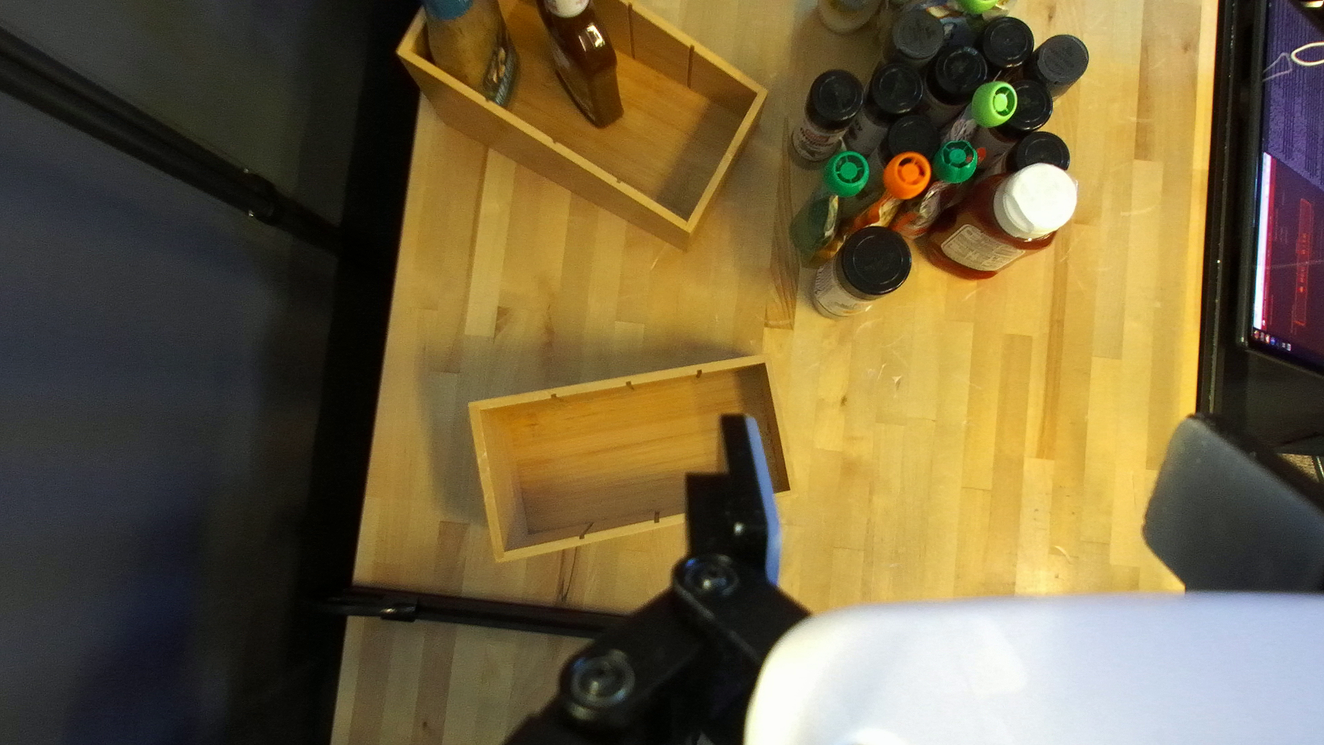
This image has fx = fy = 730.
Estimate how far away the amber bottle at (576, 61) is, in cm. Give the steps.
Physical span ~ 5.2 cm
Endpoints: (555, 68), (614, 51)
Span in pixels = sqrt((614 - 555)**2 + (68 - 51)**2) = 61 px
Depth = focal length * physical span / span in pixels = 730 * 5.2 / 61 = 62.2 cm
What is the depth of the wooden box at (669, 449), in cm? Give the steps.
Physical span ~ 26.4 cm
Endpoints: (481, 482), (779, 431)
Span in pixels = sqrt((779 - 481)**2 + (482 - 431)**2) = 302 px
Depth = focal length * physical span / span in pixels = 730 * 26.4 / 302 = 63.8 cm
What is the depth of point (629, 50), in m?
0.684
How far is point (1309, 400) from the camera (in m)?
0.701
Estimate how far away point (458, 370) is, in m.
0.685
